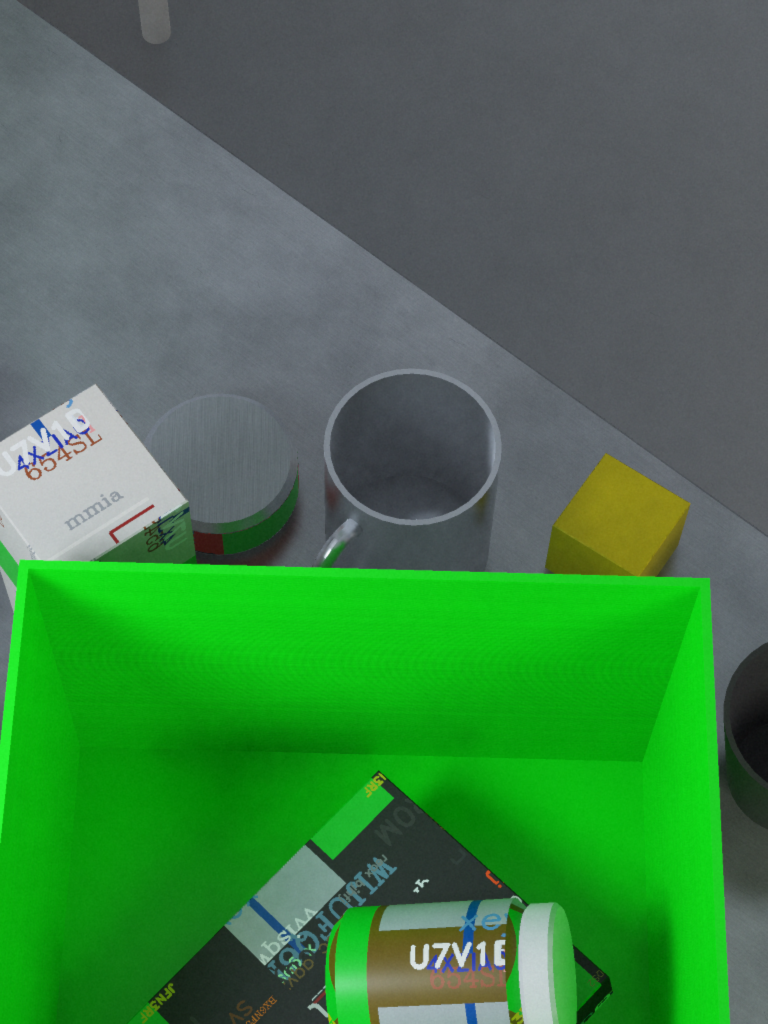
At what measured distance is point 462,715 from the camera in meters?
1.134

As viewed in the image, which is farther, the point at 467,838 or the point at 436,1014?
the point at 467,838

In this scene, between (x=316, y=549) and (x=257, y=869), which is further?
(x=316, y=549)

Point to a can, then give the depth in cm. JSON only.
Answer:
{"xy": [229, 469], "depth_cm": 122.3}

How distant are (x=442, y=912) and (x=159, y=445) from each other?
33.7 cm

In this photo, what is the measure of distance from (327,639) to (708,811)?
7.93 inches

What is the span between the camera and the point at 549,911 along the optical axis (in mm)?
1003

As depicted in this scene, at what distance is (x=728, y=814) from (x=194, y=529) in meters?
0.316

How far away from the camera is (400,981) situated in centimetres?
99.3

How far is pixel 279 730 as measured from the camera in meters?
1.158

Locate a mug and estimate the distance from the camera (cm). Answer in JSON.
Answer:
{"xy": [410, 473], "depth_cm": 125.6}

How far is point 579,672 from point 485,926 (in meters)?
0.142

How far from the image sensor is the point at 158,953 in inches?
44.76

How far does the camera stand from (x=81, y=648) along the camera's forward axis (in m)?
1.069

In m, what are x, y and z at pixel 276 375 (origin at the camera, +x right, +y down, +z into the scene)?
(-0.061, -0.077, 1.290)

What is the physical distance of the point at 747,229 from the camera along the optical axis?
7.008 ft

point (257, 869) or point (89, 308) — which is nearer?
point (257, 869)

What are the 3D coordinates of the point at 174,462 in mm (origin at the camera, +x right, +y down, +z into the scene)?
(-112, -26, 1224)

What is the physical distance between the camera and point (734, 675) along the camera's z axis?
1.124 m
